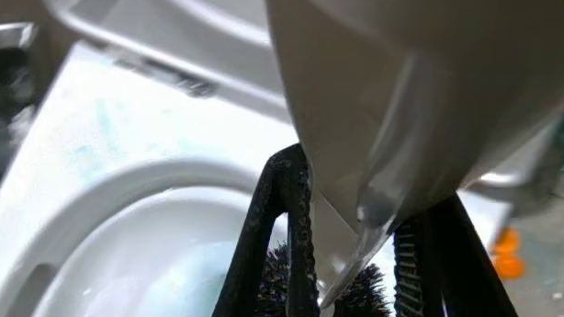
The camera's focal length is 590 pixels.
Along the viewing direction, how far away is the spot at pixel (194, 306)? Answer: It's 645 millimetres away.
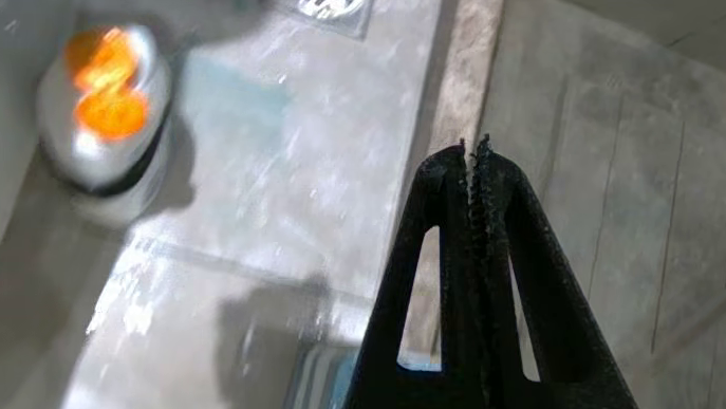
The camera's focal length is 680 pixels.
Along the viewing direction, how far away is the spot at pixel (14, 163)? Answer: It's 541 millimetres away.
